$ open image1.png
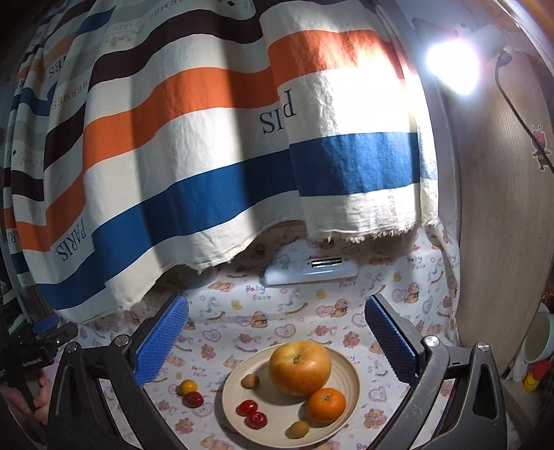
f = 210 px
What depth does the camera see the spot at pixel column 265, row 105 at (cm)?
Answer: approx. 28.5 cm
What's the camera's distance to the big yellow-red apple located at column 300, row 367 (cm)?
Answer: approx. 22.3 cm
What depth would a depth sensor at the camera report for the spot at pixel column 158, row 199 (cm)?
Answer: approx. 25.9 cm
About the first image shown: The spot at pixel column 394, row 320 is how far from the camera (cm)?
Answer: approx. 7.7 cm
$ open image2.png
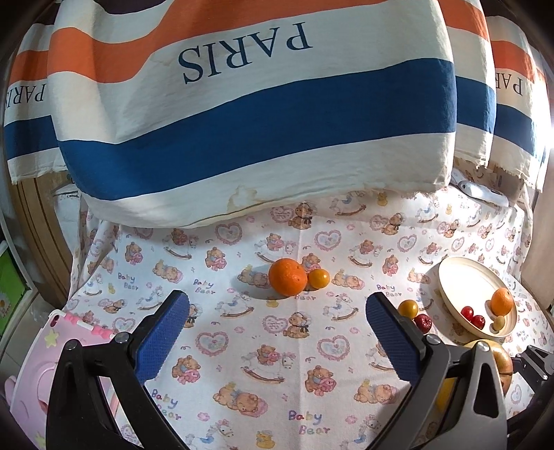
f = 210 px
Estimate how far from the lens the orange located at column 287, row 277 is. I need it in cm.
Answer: approx. 25.0 cm
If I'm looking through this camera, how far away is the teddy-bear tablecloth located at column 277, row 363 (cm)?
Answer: approx. 18.5 cm
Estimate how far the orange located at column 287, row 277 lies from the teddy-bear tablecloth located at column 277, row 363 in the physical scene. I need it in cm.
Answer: approx. 10.3 cm
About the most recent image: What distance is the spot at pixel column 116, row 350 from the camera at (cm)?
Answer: approx. 5.2 cm
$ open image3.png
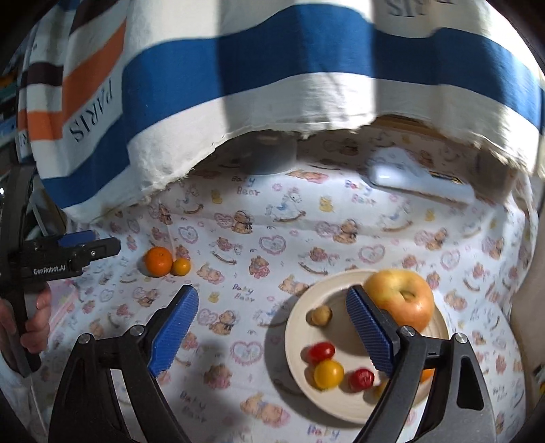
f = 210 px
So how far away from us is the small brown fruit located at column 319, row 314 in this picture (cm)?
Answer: approx. 21.7 cm
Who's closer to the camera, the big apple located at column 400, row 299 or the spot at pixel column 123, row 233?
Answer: the big apple located at column 400, row 299
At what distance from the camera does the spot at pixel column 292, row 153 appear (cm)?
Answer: approx. 24.8 cm
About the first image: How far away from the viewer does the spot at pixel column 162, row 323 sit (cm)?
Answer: approx. 7.7 cm
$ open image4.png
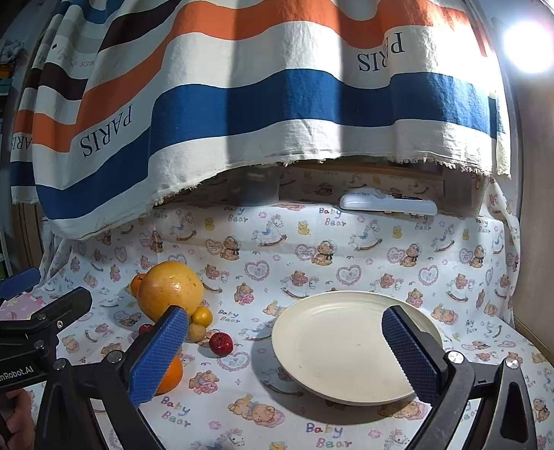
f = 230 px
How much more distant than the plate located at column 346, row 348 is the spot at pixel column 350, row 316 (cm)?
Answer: approx. 5.5 cm
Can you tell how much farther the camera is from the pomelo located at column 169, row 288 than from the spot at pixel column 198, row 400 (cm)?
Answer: approx. 7.9 cm
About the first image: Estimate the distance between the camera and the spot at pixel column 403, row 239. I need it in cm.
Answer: approx. 30.4 cm
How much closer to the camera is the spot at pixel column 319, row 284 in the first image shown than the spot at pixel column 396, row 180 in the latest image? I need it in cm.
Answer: 9.8 cm
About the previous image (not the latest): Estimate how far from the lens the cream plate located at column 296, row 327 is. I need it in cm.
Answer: approx. 21.0 cm
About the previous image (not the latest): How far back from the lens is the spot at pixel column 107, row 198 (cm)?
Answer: approx. 22.8 cm
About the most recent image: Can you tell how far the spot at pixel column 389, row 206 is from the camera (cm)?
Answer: approx. 28.5 cm
